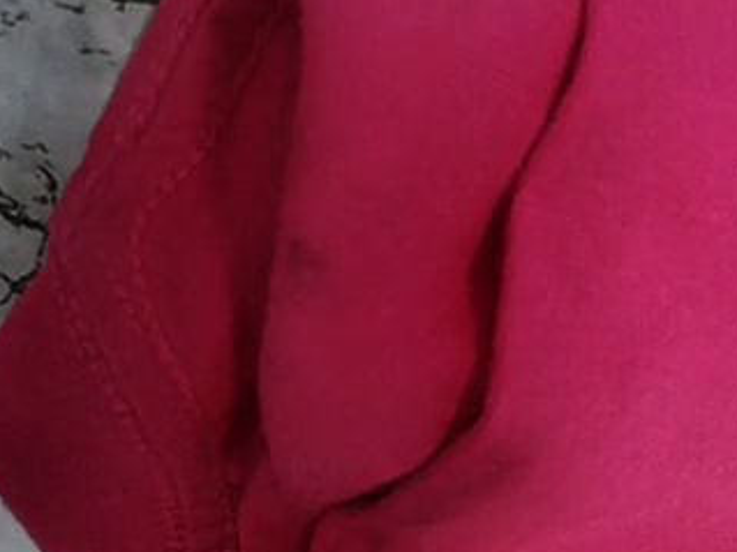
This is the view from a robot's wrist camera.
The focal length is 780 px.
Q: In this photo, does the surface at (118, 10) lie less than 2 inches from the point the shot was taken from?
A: no
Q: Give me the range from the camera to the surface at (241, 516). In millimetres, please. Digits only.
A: 99
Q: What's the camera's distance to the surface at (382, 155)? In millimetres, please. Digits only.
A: 78
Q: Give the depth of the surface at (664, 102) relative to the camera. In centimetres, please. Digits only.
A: 8.4
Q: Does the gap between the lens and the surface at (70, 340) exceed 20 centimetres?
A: no
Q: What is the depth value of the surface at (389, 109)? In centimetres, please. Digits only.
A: 7.6
